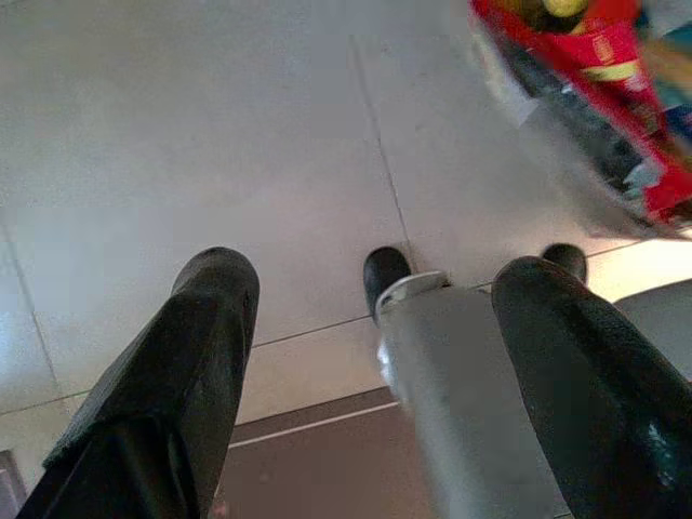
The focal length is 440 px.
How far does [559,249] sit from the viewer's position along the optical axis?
0.62 m

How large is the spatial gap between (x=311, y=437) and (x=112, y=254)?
40.1 centimetres

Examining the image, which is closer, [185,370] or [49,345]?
[185,370]

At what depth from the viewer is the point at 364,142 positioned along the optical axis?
0.62 m

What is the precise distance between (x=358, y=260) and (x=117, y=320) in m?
0.37

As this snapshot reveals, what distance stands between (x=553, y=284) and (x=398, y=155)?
1.836ft

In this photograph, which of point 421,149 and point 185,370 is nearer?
point 185,370

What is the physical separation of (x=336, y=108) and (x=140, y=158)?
0.960 feet

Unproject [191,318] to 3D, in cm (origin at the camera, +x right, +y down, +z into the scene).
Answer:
(-2.5, 1.0, 6.9)

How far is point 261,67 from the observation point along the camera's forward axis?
621 mm

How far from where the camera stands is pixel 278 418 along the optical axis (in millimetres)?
662

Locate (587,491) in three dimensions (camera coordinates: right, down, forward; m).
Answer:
(0.038, 0.037, 0.069)

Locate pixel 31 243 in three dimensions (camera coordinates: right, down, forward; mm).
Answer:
(-473, -18, 652)

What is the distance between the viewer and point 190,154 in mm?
632

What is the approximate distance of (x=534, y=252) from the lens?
0.63 m

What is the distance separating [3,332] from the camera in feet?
2.18

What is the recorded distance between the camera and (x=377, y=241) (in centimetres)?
63.4

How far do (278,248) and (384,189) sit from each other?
17.4cm

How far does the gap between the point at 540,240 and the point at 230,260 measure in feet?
1.99

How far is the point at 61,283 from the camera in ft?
2.15
